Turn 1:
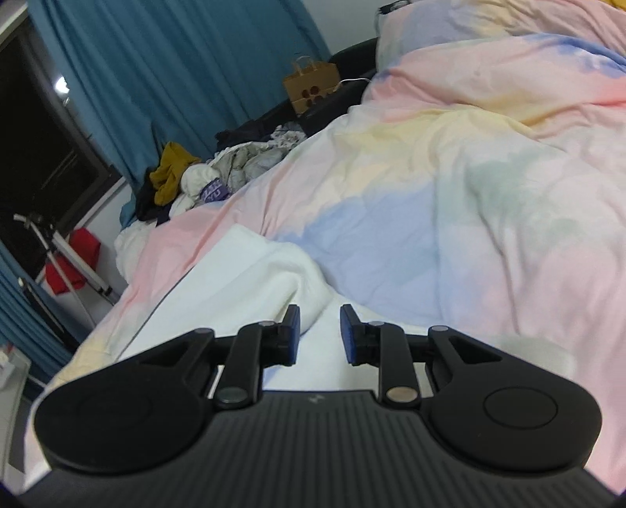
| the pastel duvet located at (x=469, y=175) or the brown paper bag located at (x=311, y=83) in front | pastel duvet |
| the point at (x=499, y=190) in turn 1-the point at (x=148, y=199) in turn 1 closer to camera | point at (x=499, y=190) in turn 1 |
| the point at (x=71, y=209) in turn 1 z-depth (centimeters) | 124 |
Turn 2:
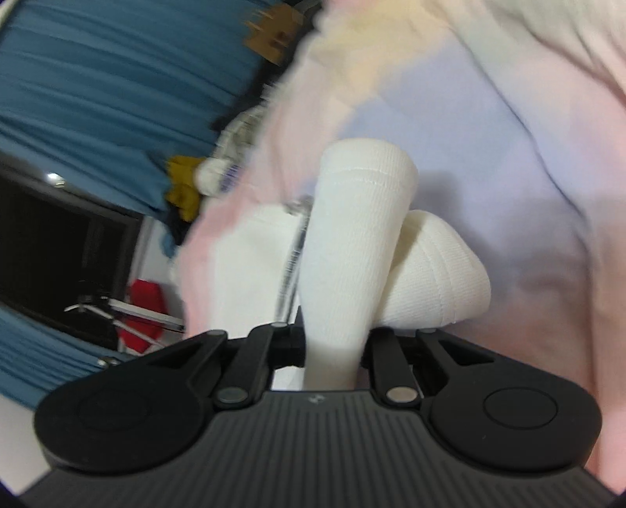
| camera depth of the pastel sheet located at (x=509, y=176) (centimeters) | 15 |
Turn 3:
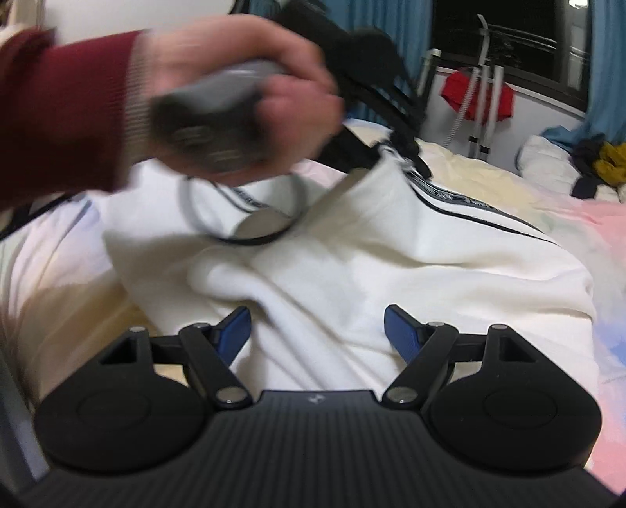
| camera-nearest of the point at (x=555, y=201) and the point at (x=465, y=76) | point at (x=555, y=201) |
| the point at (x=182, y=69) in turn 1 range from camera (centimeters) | 115 |
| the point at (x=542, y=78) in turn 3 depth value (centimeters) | 100 |
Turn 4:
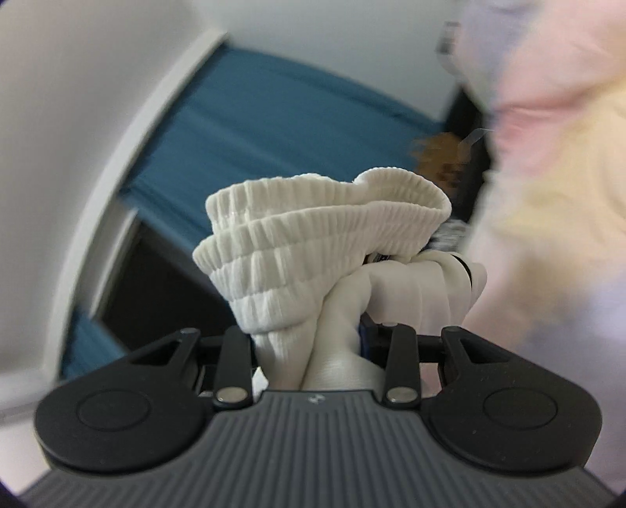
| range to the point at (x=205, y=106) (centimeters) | 167 |
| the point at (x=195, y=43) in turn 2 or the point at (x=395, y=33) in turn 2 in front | point at (x=395, y=33) in turn 2 |
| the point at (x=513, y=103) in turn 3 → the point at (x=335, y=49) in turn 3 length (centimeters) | 152 |
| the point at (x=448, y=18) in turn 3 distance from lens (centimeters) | 123 |
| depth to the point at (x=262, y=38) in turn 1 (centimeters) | 128 |
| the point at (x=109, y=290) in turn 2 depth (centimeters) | 145 |
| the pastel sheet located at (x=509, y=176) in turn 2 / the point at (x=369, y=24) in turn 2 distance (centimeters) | 30 |
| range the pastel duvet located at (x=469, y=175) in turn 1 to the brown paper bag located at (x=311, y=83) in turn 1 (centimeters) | 121 |
